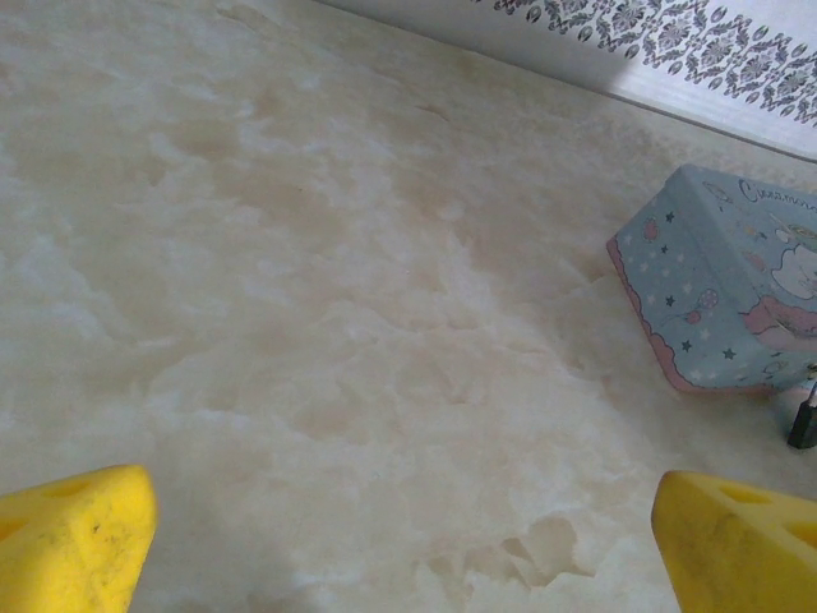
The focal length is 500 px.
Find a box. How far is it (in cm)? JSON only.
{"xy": [716, 261], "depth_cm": 28.6}
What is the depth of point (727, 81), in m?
0.544
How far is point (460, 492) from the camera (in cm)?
22.3
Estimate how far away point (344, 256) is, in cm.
27.4
